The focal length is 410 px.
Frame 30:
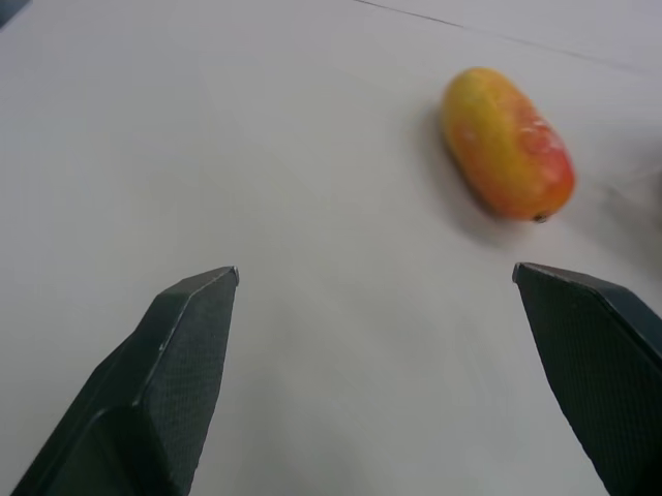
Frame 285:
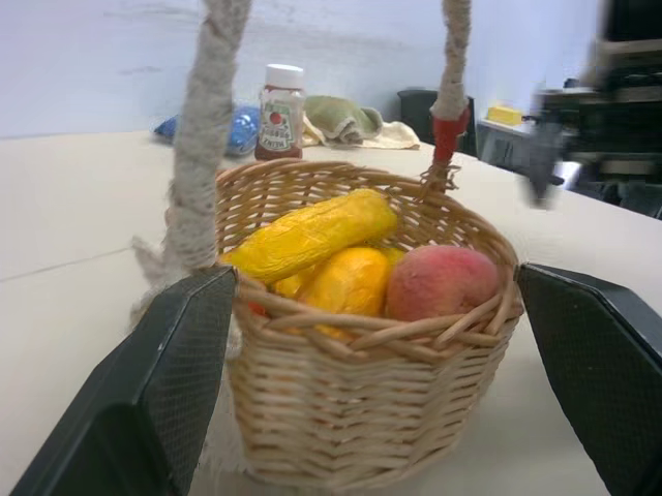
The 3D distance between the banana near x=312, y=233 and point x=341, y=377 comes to 0.101m.
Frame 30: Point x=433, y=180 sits 0.247m from the camera.
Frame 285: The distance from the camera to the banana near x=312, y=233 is 0.237m.
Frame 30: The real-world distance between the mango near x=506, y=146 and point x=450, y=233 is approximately 0.054m.
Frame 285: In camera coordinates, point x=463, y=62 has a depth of 0.214m.
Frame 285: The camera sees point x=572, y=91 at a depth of 0.188m.
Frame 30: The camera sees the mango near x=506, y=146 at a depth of 0.214m.
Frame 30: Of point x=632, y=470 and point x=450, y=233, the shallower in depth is point x=632, y=470.
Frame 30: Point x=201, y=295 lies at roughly 0.078m from the camera.
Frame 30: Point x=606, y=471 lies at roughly 0.068m from the camera.
